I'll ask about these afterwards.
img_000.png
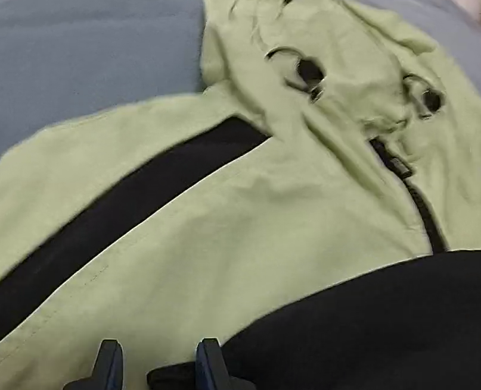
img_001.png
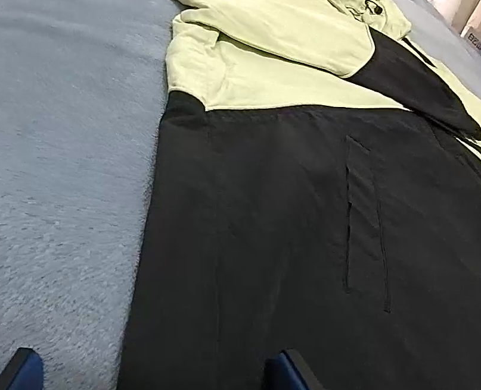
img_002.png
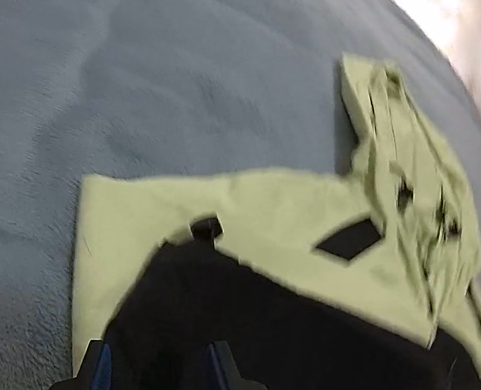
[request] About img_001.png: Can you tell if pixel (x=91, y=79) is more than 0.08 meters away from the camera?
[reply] Yes.
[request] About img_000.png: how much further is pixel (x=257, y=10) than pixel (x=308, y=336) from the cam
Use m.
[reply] About 0.151 meters further away.
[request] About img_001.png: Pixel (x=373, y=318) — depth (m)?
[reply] I'd estimate 0.146 meters.
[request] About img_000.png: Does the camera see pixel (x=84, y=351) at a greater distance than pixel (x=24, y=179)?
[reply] No.
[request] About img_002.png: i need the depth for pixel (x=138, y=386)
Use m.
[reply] Maybe 0.117 meters.
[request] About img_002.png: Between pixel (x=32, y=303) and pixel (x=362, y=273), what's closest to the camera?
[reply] Pixel (x=32, y=303), it seems.
